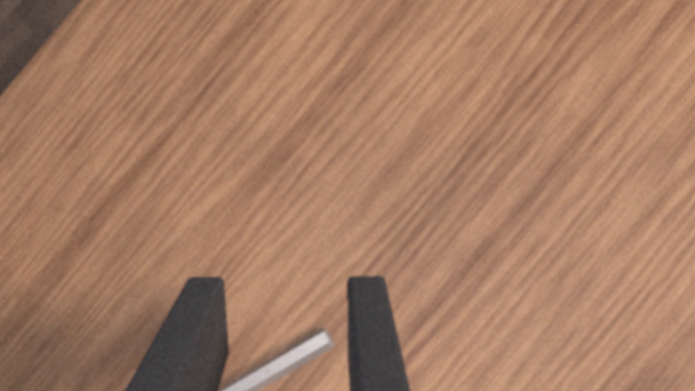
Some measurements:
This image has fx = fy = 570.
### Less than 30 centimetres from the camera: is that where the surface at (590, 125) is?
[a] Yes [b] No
a

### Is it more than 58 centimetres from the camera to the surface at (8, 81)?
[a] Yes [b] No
a

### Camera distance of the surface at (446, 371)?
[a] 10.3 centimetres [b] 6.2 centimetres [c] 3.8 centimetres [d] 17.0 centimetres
d

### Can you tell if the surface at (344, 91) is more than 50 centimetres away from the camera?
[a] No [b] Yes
a

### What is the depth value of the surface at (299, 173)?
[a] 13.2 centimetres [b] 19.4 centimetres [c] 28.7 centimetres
b

